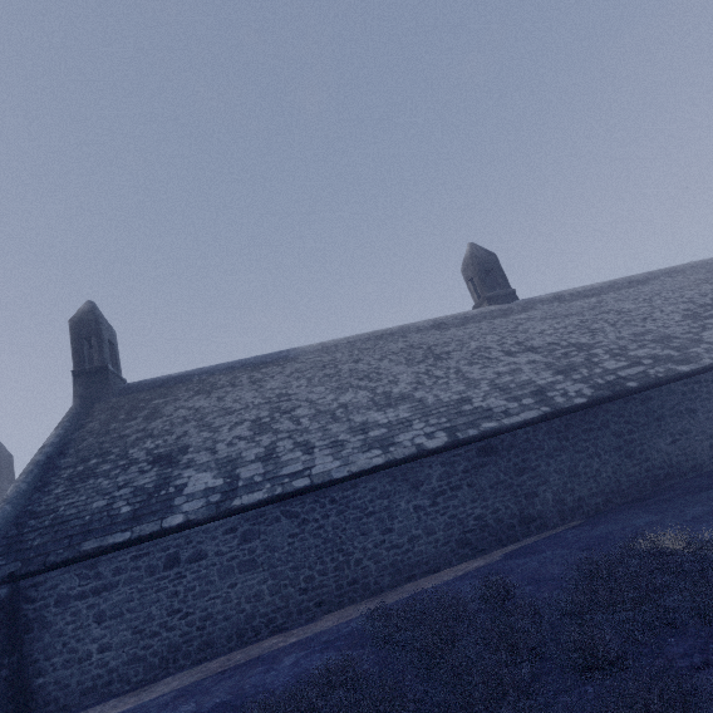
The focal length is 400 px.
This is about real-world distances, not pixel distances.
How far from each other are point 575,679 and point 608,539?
5.26 m

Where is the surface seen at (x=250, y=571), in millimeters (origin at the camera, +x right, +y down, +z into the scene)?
(-2465, 5006, 9025)

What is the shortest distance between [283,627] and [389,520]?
3.38 m

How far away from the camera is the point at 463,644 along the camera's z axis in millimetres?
4739

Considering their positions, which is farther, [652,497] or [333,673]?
[652,497]

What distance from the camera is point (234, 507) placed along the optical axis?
929 centimetres

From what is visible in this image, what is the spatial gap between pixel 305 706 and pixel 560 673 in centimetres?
285

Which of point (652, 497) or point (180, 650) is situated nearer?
point (180, 650)

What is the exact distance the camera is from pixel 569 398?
12236mm

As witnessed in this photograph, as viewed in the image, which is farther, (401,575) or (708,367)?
(708,367)

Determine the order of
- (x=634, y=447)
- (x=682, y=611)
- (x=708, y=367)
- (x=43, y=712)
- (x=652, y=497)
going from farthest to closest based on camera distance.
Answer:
(x=708, y=367) > (x=634, y=447) > (x=652, y=497) > (x=43, y=712) > (x=682, y=611)

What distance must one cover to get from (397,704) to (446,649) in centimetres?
94

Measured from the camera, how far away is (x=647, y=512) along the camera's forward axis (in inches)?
372

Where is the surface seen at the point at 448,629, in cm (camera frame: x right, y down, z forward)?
(120, 359, 515)

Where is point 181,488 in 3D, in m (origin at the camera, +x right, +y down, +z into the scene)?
(-4.52, 3.44, 10.09)

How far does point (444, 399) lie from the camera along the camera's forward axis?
1284cm

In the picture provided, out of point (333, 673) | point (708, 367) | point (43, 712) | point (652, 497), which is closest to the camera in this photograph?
point (333, 673)

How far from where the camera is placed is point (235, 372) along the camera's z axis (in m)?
16.5

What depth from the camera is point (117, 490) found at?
10262 millimetres

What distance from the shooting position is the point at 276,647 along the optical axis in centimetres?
777

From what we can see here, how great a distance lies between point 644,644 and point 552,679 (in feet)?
3.60

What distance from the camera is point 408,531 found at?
9944 millimetres

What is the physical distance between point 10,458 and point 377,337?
1168 inches
